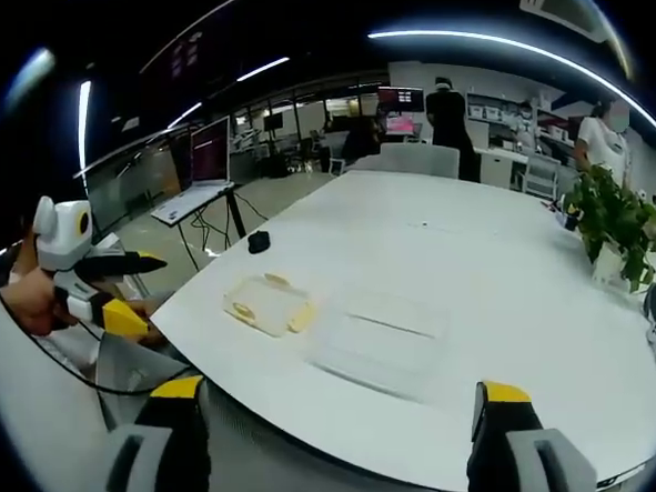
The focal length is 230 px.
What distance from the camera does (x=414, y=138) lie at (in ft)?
8.824

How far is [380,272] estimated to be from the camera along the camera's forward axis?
1.510 ft

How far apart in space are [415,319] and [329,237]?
1.114 ft

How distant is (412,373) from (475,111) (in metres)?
4.590

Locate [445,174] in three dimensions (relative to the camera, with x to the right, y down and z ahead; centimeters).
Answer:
(58.7, -37.3, 104.2)

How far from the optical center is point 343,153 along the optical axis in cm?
252.3

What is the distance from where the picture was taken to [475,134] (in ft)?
7.123

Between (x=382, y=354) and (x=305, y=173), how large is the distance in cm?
457.7

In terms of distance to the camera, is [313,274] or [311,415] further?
[313,274]

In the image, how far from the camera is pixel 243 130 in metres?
4.796

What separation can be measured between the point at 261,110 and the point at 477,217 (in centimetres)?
531.9

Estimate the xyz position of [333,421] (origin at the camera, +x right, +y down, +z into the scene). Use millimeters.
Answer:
(4, 208, 222)

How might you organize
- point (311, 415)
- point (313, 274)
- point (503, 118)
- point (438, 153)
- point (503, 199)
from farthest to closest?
point (503, 118), point (438, 153), point (503, 199), point (313, 274), point (311, 415)

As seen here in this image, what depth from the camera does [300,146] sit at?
4.715 meters

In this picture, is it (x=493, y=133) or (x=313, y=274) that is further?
(x=493, y=133)

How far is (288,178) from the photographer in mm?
4430

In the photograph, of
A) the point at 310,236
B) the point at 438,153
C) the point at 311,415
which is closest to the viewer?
the point at 311,415

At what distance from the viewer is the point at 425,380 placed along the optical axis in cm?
24.9

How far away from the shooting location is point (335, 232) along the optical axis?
634mm

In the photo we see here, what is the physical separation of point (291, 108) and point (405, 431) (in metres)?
5.379

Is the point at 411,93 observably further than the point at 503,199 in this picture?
Yes

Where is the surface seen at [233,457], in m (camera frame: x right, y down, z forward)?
(-0.117, 0.243, 0.174)

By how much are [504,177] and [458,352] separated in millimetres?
2635
